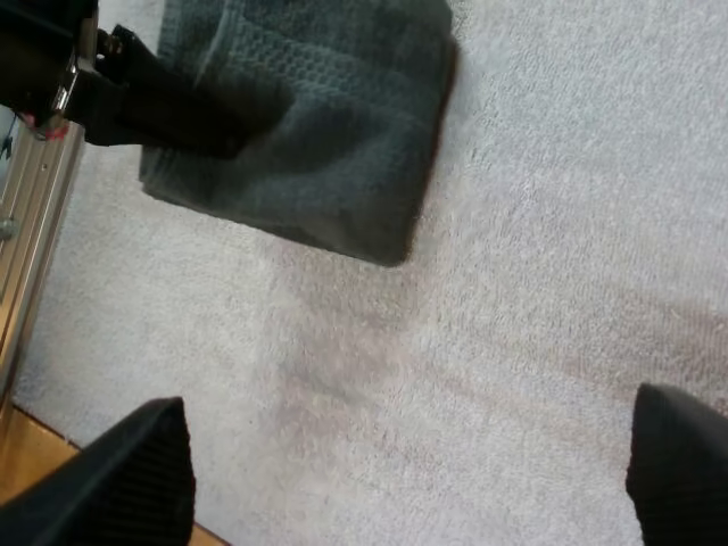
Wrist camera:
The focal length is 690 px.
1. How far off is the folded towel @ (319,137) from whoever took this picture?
Approximately 0.343 meters.
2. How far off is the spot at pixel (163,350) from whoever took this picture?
Approximately 0.497 meters.
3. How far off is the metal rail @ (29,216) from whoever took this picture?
Approximately 0.586 meters.
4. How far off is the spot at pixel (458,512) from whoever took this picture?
Approximately 0.363 meters.
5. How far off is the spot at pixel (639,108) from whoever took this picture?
Approximately 0.346 meters.
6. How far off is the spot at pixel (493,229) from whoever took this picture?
Approximately 0.377 meters.
